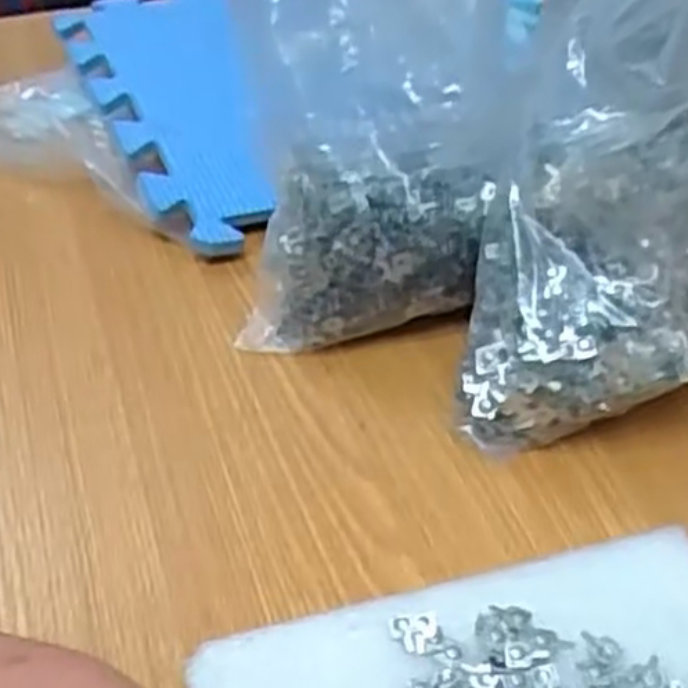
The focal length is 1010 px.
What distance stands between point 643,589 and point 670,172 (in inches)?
6.94

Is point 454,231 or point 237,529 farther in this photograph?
point 454,231

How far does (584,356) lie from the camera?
38.0 cm

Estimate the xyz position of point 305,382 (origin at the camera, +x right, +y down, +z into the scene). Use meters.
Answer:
(-0.017, 0.017, 0.444)

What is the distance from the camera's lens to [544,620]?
33.2cm

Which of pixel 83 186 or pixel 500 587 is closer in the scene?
pixel 500 587

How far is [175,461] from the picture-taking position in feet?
1.324

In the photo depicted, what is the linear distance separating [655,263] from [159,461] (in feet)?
0.707

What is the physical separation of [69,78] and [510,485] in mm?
419

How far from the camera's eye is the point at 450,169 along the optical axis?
44.0cm

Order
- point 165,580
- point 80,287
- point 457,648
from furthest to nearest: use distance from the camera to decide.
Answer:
point 80,287, point 165,580, point 457,648

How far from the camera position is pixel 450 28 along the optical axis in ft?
1.388

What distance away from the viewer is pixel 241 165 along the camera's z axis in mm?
916

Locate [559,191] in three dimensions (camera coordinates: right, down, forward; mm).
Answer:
(89, -63, 418)

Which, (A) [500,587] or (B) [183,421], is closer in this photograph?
(A) [500,587]

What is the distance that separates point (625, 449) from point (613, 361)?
0.051 meters

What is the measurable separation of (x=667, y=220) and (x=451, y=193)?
0.312ft

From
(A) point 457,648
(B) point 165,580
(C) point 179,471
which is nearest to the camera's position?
(A) point 457,648

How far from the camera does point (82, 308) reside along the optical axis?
1.655 feet

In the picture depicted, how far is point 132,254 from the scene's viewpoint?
0.541 meters

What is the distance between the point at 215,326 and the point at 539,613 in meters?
0.222

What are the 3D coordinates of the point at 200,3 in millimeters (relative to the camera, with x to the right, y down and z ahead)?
(-100, -237, 726)

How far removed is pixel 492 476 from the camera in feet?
1.315
